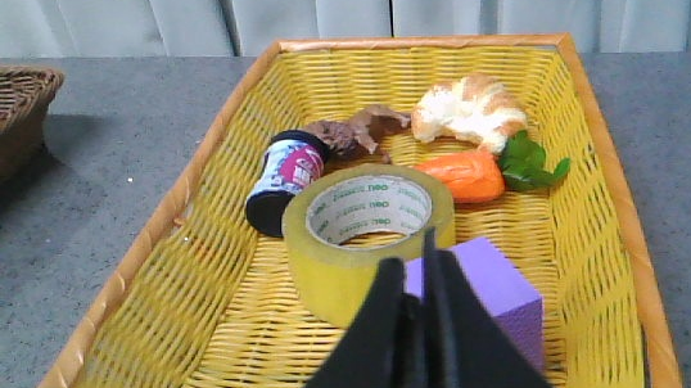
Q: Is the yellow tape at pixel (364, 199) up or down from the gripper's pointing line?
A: down
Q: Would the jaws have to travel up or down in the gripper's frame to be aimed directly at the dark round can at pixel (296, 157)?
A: down
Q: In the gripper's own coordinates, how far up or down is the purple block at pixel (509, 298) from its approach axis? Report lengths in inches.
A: down 4.4
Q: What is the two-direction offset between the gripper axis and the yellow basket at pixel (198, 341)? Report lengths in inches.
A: left 5.0, down 6.9
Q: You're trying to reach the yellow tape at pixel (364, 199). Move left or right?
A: left
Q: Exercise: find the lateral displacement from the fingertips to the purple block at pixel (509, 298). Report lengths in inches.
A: right 1.8
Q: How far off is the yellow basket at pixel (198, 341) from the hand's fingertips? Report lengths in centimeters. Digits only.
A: 29.8
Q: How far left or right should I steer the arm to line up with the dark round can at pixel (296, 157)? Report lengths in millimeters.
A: left 88
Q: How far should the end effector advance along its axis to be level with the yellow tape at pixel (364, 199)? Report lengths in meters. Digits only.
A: 0.304
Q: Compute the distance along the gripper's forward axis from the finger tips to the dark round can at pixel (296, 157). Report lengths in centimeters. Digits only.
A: 33.6
